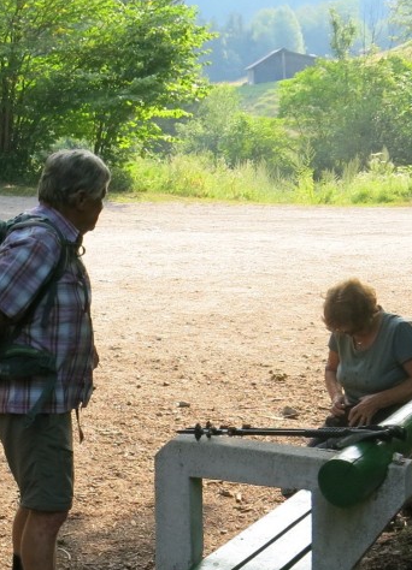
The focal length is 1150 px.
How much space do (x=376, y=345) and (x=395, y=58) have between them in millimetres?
61910

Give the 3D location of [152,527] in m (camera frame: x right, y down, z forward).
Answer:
(-0.24, 1.07, 5.04)

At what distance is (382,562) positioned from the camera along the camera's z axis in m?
4.56

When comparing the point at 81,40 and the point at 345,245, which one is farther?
the point at 81,40

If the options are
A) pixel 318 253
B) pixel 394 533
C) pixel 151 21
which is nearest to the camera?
pixel 394 533

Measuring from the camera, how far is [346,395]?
4955mm

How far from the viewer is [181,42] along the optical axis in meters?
22.5

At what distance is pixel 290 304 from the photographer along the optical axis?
9.93 meters

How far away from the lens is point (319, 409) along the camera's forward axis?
6.74 meters

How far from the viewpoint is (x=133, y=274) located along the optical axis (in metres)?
11.7

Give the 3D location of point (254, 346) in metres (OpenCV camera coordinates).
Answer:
(0.35, 0.44, 8.24)

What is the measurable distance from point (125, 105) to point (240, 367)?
15481 millimetres

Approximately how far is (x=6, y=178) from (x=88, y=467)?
55.9 ft

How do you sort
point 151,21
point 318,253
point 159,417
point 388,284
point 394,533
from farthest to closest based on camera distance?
1. point 151,21
2. point 318,253
3. point 388,284
4. point 159,417
5. point 394,533

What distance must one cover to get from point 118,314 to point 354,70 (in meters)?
52.9

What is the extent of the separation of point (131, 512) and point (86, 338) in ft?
5.85

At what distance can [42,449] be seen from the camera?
362 cm

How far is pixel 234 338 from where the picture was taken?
8515 millimetres

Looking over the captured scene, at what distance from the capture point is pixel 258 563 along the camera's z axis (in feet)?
11.9

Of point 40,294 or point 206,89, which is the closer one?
point 40,294

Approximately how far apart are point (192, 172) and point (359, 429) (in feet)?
70.7

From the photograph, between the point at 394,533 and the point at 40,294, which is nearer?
the point at 40,294

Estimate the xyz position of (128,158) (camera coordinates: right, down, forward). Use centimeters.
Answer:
(-157, -254, 2357)
